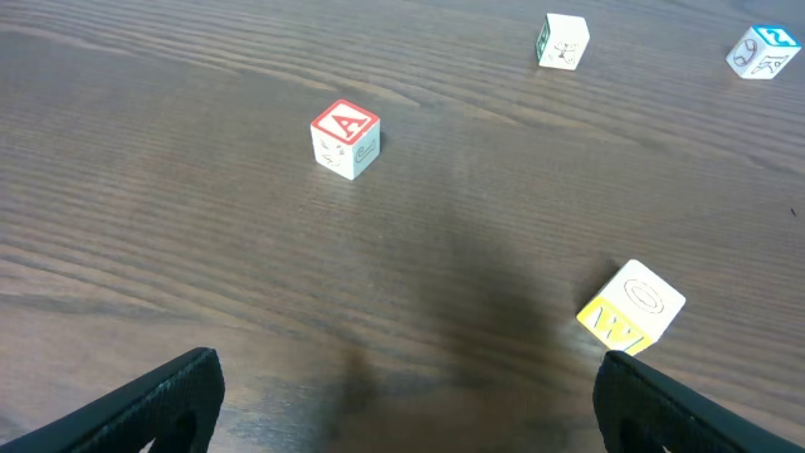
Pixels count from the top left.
1. if the gripper shifts left, is it moving toward the pale block at pixel (767, 48)?
A: Yes
B: No
B
2. In the picture, do the jaws of the gripper sit to the left or to the right of the yellow-sided block at pixel (601, 318)?
A: left
B: right
A
3. hey, quick one: if someone slid the pale block at pixel (767, 48) over to the yellow-sided block at pixel (601, 318), would it be getting closer to the camera or farther from it?
A: farther
B: closer
B
4. which way does the yellow-sided block at pixel (601, 318) move in the image to get to the pale block at pixel (767, 48), up or down?
A: down
B: up
B
